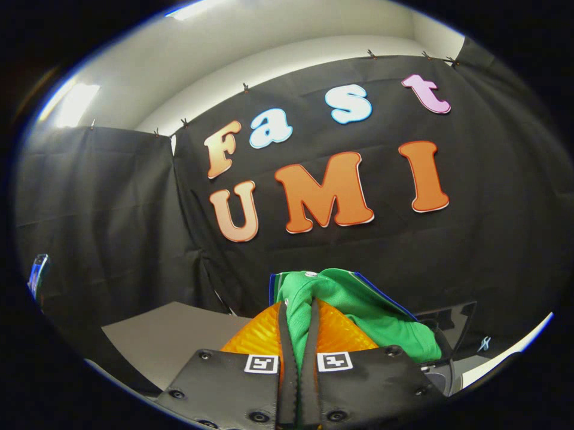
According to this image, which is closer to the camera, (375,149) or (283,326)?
(283,326)

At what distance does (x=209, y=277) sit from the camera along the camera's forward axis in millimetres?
1049

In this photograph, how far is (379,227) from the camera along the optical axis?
0.684 metres

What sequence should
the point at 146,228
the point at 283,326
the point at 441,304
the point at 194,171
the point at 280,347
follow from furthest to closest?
the point at 194,171 → the point at 146,228 → the point at 441,304 → the point at 283,326 → the point at 280,347

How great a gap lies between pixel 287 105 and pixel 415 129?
61.9cm

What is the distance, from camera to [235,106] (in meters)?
0.951

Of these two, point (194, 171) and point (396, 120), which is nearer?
point (396, 120)

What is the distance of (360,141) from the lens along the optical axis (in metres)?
0.690

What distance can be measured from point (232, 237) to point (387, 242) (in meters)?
0.748

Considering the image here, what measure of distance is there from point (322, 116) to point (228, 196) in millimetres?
656

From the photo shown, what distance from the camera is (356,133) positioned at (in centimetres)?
69.3

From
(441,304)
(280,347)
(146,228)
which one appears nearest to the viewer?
(280,347)

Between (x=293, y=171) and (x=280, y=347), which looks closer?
(x=280, y=347)

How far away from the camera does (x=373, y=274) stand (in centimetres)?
70.0

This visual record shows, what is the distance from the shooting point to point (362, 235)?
71.6 centimetres

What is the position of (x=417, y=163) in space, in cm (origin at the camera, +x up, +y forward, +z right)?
(23.4, 59.9, 50.1)

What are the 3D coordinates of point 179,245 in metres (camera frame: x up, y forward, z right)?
(-0.203, 0.997, -0.641)

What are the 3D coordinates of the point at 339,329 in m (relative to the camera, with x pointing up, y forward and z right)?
(-0.075, 0.087, 0.029)

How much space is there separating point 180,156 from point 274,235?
92.7cm

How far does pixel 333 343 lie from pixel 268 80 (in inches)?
49.51

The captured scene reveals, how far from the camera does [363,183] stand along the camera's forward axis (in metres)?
0.699

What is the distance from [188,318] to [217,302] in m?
0.667

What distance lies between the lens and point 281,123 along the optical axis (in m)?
0.832
